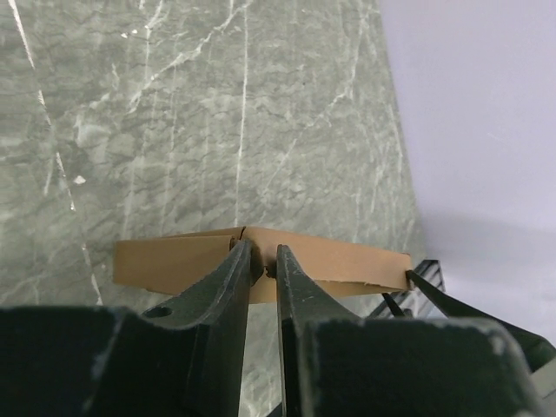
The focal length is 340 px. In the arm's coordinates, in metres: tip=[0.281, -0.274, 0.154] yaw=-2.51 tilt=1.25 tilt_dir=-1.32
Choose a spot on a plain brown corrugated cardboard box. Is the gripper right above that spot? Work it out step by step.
Plain brown corrugated cardboard box: pixel (167, 265)
Going straight down, the gripper lands at: (194, 255)
Offset right in the picture ≈ -0.002 m
Offset up in the picture ≈ -0.005 m
Picture right, in the arm's axes = (cos(yaw), sin(yaw)) = (cos(-2.51), sin(-2.51)) = (-0.807, -0.590)
Picture up, in the arm's axes = (-sin(yaw), cos(yaw)) = (0.590, -0.807)
Move = offset right × picture right + offset up × picture up = -0.002 × (-0.807, -0.590) + (-0.005) × (0.590, -0.807) = (-0.001, 0.005) m
Target = tip + move = (0.281, -0.274) + (-0.001, 0.005) = (0.280, -0.269) m
Distance to move = √((-0.001)² + 0.005²) = 0.005 m
Lined up (within 0.02 m)? 0.005 < 0.02, so yes
